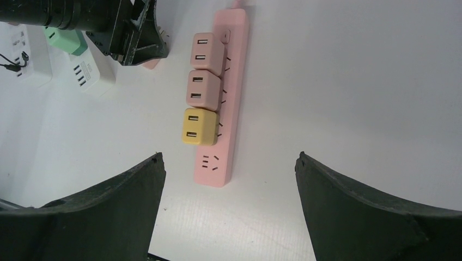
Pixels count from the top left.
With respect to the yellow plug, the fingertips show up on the right side of the frame.
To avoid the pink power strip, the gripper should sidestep right.
